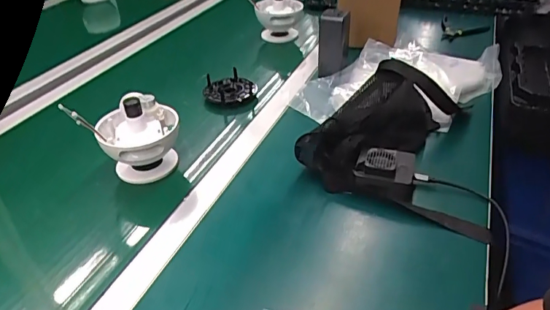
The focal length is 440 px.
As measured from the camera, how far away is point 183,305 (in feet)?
1.548

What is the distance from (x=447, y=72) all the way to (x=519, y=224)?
434mm

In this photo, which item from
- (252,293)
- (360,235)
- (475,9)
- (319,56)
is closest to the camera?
(252,293)

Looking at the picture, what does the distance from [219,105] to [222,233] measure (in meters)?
0.301

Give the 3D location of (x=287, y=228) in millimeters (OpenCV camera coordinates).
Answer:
(15, 94, 561)

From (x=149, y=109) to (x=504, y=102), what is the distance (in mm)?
792

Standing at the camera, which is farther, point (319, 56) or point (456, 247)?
point (319, 56)

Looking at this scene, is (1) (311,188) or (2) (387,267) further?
(1) (311,188)

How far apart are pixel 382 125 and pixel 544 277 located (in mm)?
794

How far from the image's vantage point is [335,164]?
0.591 m

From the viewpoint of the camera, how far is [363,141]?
2.031ft

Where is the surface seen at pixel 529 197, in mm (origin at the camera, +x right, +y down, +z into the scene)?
(552, 91, 950)

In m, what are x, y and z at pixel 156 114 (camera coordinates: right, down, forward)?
(-0.172, -0.059, 0.635)

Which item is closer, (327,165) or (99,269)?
(99,269)

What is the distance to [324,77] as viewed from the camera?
0.815m

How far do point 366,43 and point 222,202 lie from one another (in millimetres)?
433

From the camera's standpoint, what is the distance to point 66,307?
473 mm

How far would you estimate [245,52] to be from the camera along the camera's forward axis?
3.242ft

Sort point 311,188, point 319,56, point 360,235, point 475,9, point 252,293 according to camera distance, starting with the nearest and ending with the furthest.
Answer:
point 252,293 < point 360,235 < point 311,188 < point 319,56 < point 475,9

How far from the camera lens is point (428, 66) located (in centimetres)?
82.4

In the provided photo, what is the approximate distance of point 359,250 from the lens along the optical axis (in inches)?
20.77

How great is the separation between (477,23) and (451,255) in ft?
2.212

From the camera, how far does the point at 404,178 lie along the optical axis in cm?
58.2
